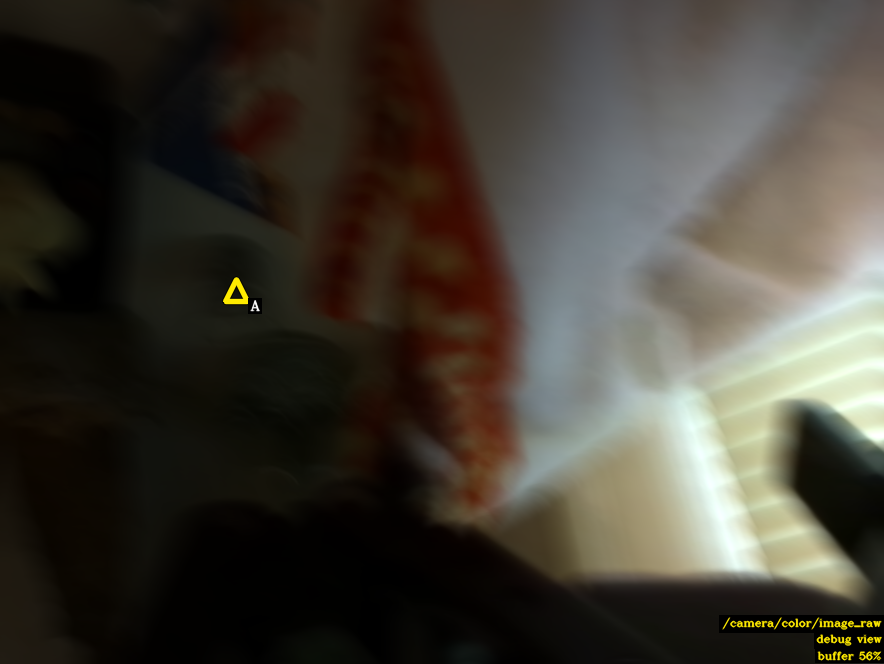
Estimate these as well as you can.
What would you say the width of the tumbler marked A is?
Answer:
Approximately 4.5 cm
